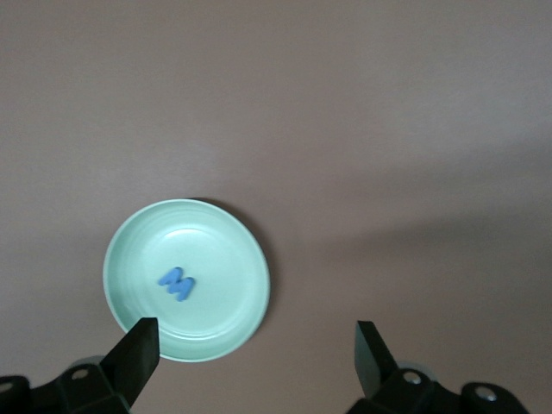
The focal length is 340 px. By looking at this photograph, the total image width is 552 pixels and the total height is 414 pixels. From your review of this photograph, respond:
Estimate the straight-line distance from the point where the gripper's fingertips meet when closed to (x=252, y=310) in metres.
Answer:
0.246

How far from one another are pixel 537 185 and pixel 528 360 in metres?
0.213

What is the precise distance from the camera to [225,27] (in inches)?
15.23

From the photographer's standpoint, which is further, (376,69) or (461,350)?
(461,350)

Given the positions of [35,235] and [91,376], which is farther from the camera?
[35,235]

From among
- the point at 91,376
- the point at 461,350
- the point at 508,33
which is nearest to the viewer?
the point at 91,376

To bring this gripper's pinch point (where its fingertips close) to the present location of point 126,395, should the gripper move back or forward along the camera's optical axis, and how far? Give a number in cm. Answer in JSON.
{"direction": "back", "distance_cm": 4.5}

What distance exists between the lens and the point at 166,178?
0.410 meters

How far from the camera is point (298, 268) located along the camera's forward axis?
1.347ft

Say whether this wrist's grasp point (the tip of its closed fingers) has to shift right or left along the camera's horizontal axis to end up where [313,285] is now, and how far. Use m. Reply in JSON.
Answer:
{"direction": "right", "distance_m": 0.053}

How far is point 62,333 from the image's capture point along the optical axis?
17.38 inches

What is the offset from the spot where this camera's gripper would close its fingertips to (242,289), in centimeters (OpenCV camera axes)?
(-3.4, 3.4, 24.6)

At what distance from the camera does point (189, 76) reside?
395 millimetres

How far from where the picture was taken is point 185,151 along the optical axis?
405mm

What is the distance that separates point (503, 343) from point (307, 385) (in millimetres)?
246

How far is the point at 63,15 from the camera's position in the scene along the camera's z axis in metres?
0.398

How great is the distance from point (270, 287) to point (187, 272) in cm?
10.5

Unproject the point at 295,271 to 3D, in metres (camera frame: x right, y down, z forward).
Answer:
(0.020, 0.074, 0.411)

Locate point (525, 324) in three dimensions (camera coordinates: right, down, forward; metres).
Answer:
(0.298, 0.138, 0.400)

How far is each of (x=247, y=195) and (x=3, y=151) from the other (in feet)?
1.039

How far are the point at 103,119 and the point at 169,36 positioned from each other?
0.421ft

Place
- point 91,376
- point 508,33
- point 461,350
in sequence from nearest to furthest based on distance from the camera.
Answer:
point 91,376 → point 508,33 → point 461,350

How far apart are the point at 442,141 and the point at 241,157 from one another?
0.235 metres

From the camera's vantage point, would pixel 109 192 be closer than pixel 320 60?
No

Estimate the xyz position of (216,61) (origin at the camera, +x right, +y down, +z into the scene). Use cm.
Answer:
(-7.3, -17.5, 39.1)

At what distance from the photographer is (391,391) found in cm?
9.8

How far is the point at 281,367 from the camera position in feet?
1.398
